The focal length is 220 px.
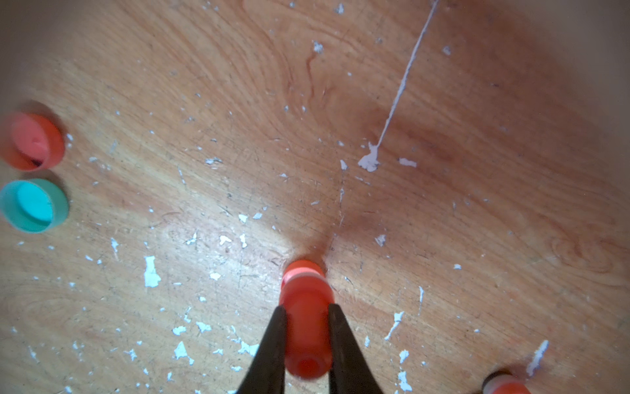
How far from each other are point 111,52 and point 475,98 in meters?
0.181

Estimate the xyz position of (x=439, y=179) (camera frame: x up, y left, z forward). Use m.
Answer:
(0.006, -0.072, 0.121)

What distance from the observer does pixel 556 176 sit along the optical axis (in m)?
0.122

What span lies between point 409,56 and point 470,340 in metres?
0.167

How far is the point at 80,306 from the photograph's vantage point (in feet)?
0.442

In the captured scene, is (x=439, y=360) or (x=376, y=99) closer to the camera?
(x=376, y=99)

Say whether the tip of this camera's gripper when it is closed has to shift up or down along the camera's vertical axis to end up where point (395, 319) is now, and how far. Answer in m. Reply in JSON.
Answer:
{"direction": "down", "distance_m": 0.025}

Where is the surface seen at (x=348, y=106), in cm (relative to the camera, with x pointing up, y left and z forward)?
(4.1, -2.0, 11.3)

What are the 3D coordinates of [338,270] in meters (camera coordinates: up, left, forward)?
(-0.043, -0.018, 0.132)

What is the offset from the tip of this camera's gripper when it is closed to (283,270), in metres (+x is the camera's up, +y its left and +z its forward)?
(0.007, 0.015, 0.036)

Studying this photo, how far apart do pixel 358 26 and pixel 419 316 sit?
15.8 centimetres

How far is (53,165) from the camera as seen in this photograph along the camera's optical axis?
0.380ft

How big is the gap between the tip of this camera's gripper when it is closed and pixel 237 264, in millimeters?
56

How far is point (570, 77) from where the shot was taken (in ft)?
0.365

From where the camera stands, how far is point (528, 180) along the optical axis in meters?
0.122

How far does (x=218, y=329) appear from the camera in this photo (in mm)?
139

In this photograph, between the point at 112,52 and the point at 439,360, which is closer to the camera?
the point at 112,52

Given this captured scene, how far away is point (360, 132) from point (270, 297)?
104 mm

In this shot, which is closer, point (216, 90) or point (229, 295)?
point (216, 90)

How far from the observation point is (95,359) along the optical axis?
0.469 ft

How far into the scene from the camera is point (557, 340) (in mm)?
146

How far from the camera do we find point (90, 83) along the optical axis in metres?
0.108

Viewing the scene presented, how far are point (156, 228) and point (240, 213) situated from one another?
4.8 centimetres

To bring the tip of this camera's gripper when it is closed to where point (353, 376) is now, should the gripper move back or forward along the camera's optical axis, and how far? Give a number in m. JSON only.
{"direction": "back", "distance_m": 0.035}

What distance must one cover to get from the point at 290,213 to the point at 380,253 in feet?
0.188
